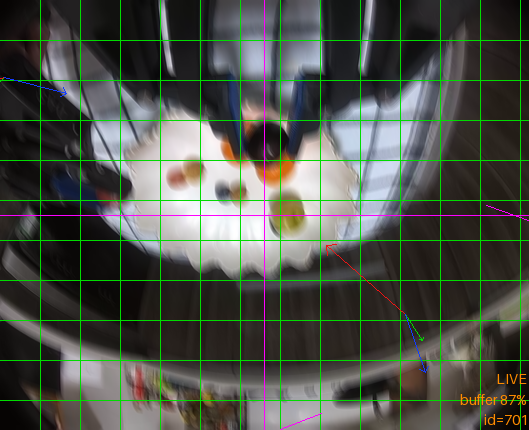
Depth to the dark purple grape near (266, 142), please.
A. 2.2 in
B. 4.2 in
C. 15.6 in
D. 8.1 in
B
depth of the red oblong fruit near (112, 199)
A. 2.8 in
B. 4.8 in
B
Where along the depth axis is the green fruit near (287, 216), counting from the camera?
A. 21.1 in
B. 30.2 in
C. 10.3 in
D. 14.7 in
C
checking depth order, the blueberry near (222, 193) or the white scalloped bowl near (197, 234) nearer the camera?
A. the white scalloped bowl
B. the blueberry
B
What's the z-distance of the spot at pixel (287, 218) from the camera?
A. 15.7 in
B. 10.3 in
B
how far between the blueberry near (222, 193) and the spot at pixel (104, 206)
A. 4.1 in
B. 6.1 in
B
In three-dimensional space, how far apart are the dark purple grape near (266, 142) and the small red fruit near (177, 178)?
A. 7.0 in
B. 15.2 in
A
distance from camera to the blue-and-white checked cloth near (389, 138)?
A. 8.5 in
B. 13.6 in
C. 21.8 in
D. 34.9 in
A
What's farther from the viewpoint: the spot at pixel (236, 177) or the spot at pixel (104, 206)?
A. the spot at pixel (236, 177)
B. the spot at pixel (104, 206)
A
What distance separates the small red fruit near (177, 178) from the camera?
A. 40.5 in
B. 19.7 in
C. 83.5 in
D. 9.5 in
D
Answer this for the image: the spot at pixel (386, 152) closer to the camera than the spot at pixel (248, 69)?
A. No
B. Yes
A
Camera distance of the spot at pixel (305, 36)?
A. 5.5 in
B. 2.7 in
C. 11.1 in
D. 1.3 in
A
